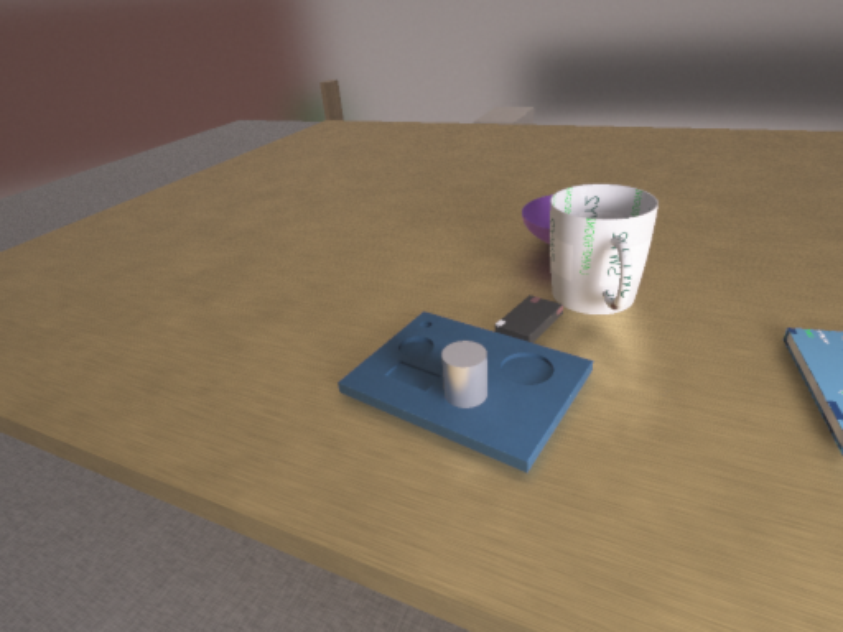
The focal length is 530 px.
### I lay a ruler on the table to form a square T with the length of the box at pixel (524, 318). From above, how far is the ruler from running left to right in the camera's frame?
42 deg

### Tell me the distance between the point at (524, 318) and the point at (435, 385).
12 cm

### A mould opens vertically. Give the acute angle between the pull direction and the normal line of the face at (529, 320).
1 deg

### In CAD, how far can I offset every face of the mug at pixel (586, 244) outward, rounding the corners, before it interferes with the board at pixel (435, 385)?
6 cm

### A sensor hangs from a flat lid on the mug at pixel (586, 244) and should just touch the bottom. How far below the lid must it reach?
10 cm

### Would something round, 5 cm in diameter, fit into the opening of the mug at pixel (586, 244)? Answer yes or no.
Yes

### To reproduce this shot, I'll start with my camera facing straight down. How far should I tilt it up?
58 deg

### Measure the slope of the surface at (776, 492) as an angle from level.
0 deg

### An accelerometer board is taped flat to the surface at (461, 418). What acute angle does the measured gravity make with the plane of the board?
90 deg

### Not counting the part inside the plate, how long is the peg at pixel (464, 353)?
4 cm

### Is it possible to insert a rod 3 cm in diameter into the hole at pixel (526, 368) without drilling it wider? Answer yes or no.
Yes

